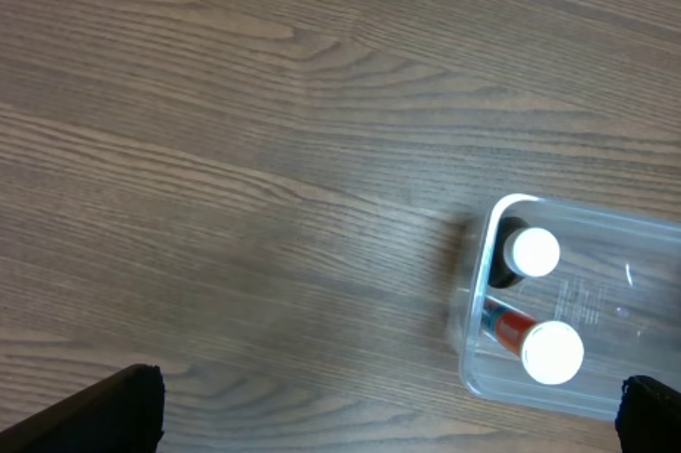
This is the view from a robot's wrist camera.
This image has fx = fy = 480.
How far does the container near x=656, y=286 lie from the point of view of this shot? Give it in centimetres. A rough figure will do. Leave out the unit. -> 42
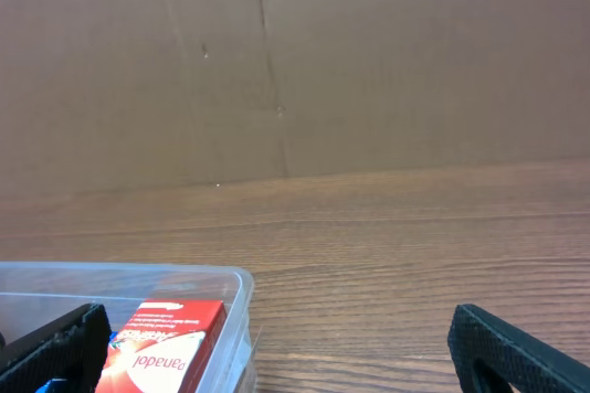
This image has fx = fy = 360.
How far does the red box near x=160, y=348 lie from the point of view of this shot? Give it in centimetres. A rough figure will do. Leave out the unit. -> 24
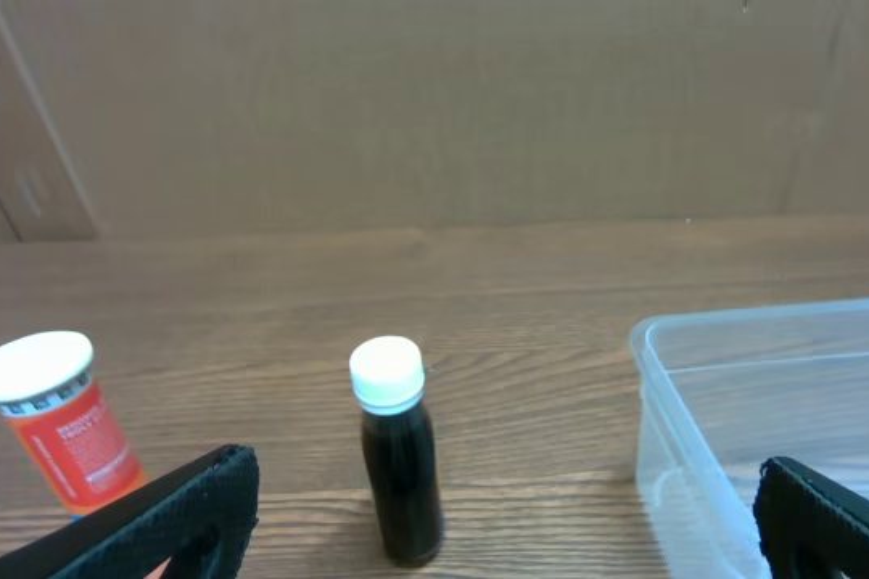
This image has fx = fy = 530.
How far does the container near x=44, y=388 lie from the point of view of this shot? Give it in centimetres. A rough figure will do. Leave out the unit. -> 17
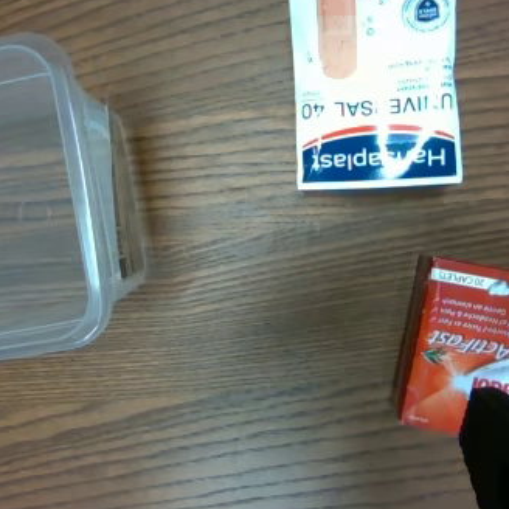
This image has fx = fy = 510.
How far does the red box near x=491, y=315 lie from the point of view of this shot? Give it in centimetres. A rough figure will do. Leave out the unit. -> 25
